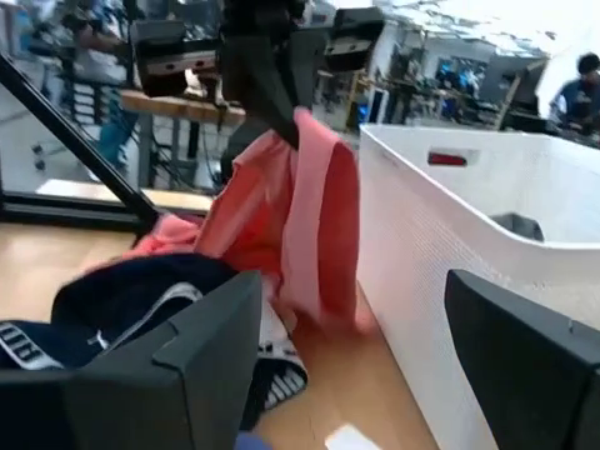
<question>The garment at (130, 294), left or right of the fingertips, and how much?</question>
<answer>left by 0.177 m</answer>
<question>Give me the range from the camera to the garment at (130, 294).</question>
<answer>0.371 m</answer>
<question>State the up/down offset of the garment at (130, 294) from the gripper's pointing line in the tool frame.</question>
<answer>down by 0.135 m</answer>
